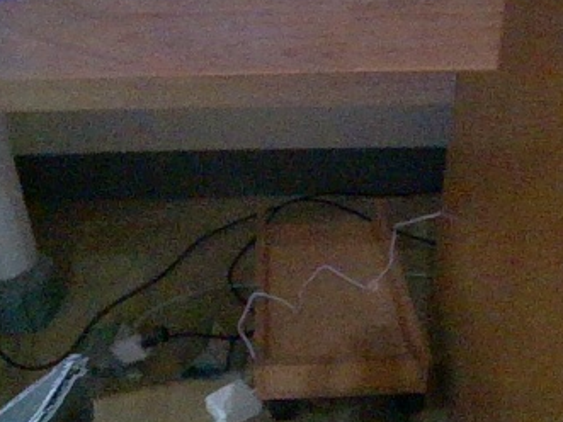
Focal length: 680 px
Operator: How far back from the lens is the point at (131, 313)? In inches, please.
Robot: 45.9 in
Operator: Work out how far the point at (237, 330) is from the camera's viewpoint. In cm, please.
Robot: 111.6 cm
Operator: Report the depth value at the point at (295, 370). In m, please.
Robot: 0.946 m
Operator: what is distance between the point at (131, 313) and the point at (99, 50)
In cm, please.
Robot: 86.2 cm
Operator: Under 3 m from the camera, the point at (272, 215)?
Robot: yes
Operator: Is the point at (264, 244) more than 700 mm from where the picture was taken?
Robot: yes
